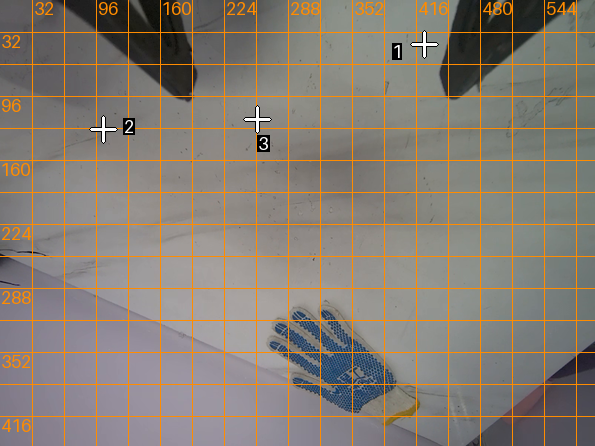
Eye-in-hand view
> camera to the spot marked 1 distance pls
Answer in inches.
7.2 inches
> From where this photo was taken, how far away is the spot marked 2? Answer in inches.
11.6 inches
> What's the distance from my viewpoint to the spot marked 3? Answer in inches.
9.5 inches
